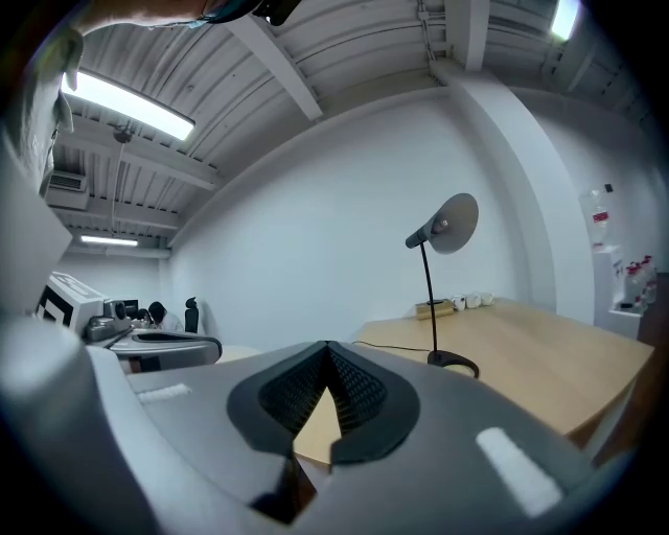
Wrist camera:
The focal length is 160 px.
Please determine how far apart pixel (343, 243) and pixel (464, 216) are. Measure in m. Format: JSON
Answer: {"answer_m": 0.962}
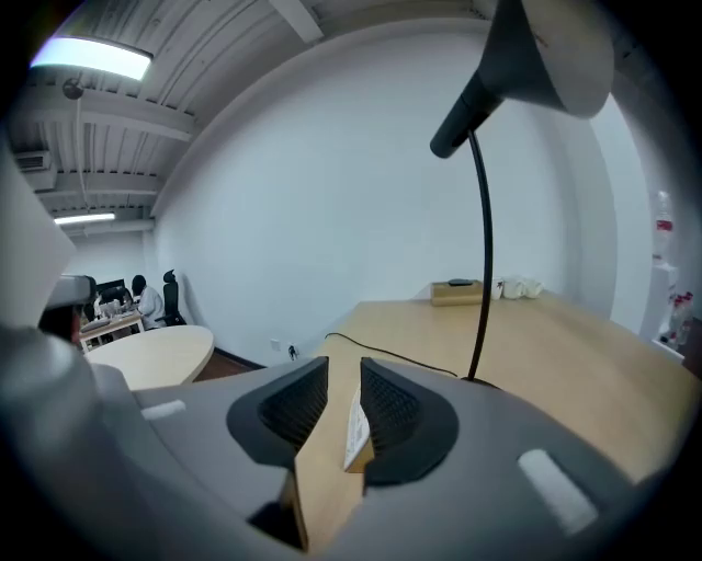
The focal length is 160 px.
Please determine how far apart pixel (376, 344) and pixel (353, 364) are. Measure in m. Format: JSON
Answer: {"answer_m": 0.104}
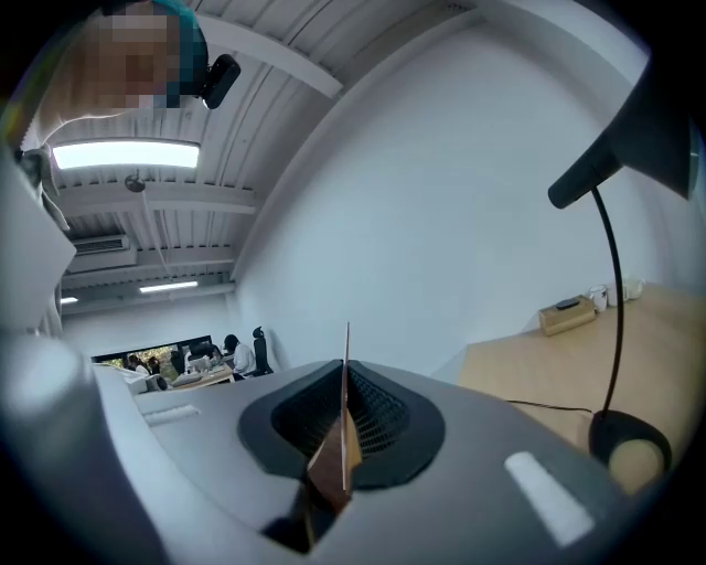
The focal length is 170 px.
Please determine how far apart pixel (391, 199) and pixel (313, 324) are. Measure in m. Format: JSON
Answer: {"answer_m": 1.254}
